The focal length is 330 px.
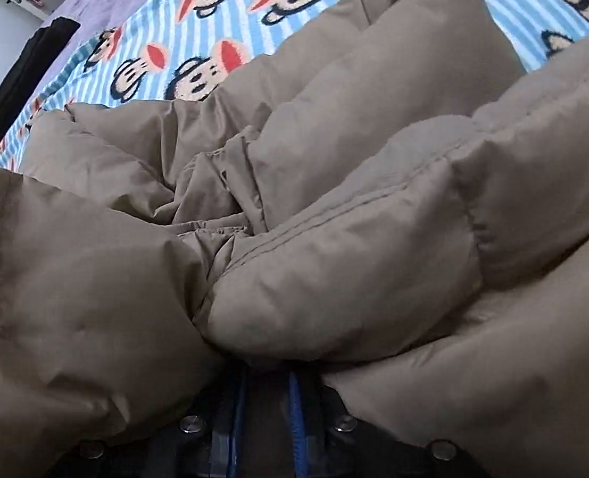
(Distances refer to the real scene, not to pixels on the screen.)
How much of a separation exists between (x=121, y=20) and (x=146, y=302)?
50.3 centimetres

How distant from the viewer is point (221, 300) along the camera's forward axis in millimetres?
87

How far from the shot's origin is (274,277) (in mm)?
80

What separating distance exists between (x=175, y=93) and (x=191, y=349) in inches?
8.12

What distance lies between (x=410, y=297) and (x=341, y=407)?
0.035 meters

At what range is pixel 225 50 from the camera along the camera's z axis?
0.727 feet

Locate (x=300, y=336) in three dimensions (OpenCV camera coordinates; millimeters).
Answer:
(2, 24, 79)

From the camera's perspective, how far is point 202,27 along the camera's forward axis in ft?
0.843

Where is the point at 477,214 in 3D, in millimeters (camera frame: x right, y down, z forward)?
(41, -7, 65)

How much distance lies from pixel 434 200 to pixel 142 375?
79 millimetres

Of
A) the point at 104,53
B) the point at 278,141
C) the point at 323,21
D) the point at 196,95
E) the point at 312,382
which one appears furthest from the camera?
the point at 104,53

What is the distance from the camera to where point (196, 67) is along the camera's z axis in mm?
225

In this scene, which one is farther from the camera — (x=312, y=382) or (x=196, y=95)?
(x=196, y=95)

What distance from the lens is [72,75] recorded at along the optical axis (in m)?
0.321

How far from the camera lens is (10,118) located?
456mm

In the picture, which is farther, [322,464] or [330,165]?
[330,165]

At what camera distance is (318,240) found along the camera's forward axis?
7.7 cm

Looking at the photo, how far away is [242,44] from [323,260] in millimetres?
215

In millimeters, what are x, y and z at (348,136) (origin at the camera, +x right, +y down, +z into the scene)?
(17, -33, 99)

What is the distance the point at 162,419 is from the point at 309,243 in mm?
59

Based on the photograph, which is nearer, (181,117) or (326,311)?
(326,311)

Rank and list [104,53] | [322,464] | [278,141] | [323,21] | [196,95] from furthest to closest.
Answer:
[104,53]
[196,95]
[323,21]
[278,141]
[322,464]

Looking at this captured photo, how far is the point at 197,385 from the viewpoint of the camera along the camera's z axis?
0.083 metres
